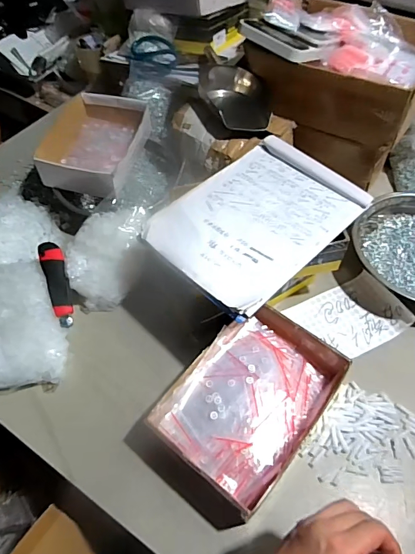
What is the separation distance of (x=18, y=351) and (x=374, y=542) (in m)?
0.52

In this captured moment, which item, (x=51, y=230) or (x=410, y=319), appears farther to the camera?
(x=51, y=230)

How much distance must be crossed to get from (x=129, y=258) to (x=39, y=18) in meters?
0.98

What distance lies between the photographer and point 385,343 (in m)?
0.67

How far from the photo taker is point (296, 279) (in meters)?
0.70

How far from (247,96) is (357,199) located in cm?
32.2

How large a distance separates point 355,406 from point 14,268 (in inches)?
23.84

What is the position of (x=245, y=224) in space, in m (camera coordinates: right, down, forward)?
(0.057, -0.079, 0.610)

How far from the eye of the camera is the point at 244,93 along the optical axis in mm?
794

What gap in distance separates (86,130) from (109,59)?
0.22 metres

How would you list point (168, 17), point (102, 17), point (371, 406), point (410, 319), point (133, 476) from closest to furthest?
1. point (133, 476)
2. point (371, 406)
3. point (410, 319)
4. point (168, 17)
5. point (102, 17)

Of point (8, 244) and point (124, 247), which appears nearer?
point (124, 247)

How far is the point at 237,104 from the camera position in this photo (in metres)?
0.80

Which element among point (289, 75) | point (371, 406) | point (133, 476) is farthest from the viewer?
point (289, 75)

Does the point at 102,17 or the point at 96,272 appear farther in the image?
the point at 102,17

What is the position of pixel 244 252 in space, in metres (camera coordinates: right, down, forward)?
(0.054, -0.035, 0.585)

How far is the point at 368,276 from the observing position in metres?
0.72

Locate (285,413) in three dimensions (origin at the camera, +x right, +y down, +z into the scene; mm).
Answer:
(106, 185, 551)

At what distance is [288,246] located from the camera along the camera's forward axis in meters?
0.58

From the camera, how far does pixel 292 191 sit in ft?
2.12

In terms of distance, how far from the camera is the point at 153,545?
49.8 centimetres

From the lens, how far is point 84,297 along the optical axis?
2.267ft

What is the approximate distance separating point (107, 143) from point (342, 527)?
73.3 cm
